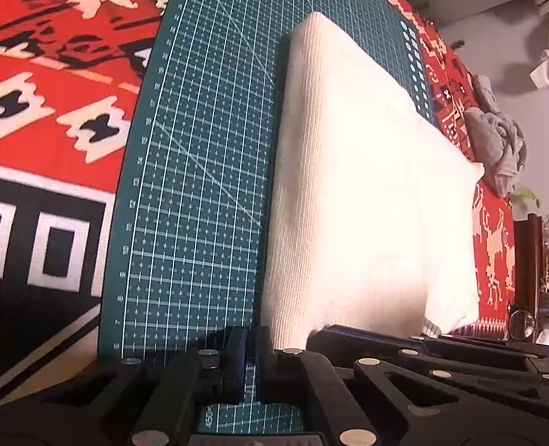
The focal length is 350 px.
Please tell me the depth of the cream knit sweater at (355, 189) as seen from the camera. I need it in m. ~0.189 metres
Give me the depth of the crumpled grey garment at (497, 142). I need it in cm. ~39.4 centimetres
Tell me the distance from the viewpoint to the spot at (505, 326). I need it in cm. ~45.7 centimetres
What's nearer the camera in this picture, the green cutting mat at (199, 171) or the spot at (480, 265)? the green cutting mat at (199, 171)
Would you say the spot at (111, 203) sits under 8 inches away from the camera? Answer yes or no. yes
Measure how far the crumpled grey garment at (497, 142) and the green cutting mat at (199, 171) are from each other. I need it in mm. ~415 millimetres
